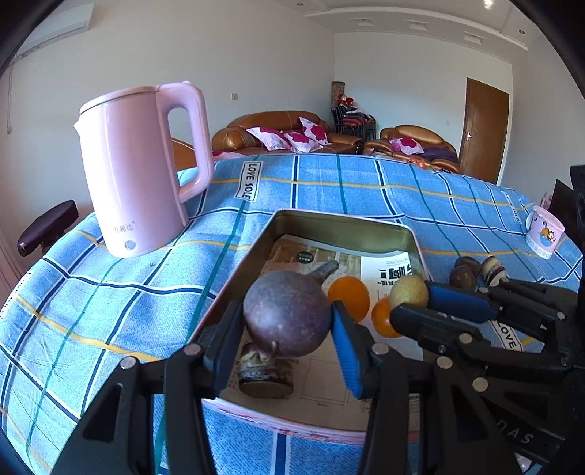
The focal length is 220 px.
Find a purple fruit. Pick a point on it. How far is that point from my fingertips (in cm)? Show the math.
Where the fingertips would meet: at (285, 308), depth ≈ 13.1 cm
Purple fruit: at (287, 310), depth ≈ 9.7 cm
Ahead = object depth − fingertip depth = 9.7 − 13.1 = -3.4 cm
Right of the fingertips ≈ 0.1 cm
Down from the fingertips ≈ -0.8 cm
Distance = √(ahead² + right² + down²) = √((-3.4)² + 0.1² + (-0.8)²) = 3.5 cm
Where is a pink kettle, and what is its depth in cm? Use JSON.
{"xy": [137, 195], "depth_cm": 22.3}
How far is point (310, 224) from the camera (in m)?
0.25
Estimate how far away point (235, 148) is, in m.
2.07
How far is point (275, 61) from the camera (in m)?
2.31
